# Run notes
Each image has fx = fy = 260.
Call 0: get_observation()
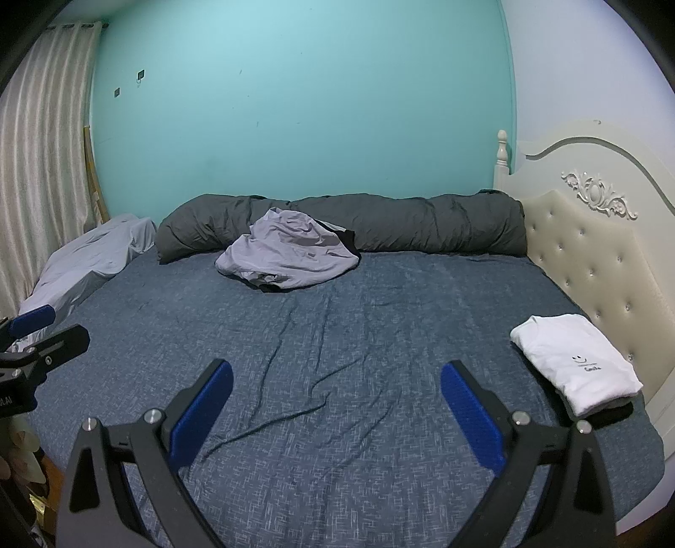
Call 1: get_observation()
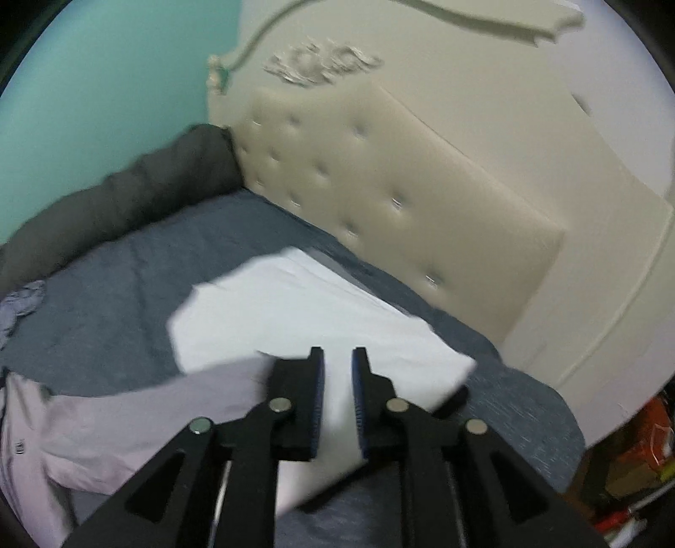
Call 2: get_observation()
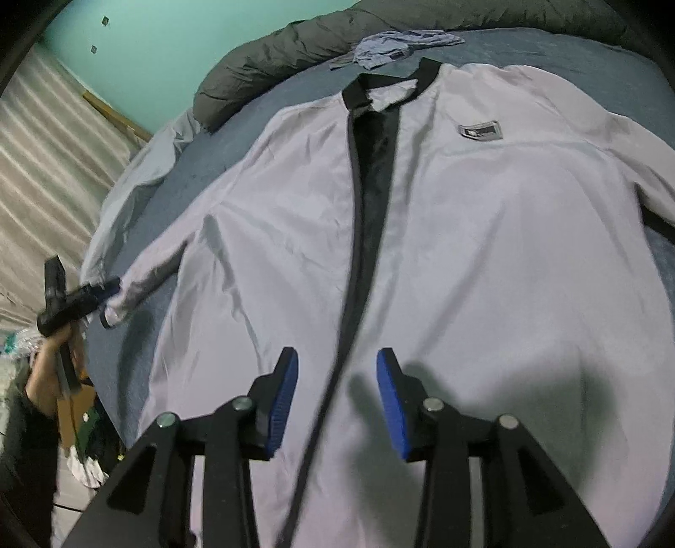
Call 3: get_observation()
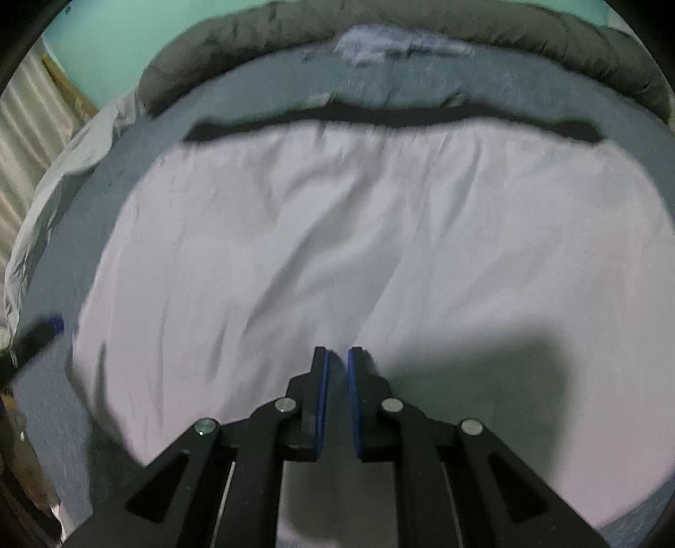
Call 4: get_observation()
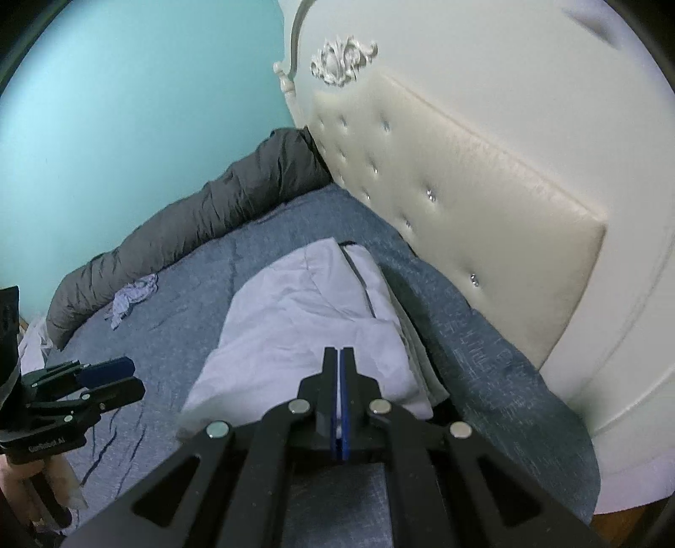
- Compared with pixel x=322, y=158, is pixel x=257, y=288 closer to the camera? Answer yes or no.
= yes
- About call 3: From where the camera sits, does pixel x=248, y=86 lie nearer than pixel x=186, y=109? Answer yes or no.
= yes
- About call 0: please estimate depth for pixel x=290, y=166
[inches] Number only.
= 46.8
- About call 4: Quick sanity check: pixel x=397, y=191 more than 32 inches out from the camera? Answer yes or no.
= no
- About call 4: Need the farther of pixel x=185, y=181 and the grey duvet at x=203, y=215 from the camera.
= pixel x=185, y=181
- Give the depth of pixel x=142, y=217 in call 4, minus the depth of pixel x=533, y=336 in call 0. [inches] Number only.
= 21.6
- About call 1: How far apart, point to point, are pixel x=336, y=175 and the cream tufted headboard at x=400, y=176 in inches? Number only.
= 5.5
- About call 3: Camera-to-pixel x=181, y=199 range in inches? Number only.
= 7.0
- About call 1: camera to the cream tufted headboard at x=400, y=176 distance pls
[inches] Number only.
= 14.2
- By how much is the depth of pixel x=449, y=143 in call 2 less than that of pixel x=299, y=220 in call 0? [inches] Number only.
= 28.7
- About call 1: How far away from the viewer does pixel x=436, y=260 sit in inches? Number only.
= 15.0
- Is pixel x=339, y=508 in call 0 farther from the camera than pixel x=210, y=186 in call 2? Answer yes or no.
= no
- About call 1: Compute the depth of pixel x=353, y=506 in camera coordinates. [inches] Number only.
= 7.9
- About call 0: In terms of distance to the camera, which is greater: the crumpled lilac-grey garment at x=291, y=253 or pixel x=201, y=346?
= crumpled lilac-grey garment at x=291, y=253
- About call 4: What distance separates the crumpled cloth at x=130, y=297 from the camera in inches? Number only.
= 30.7
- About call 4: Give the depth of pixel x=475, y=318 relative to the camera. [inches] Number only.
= 12.5
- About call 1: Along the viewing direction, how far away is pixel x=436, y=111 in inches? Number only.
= 11.0
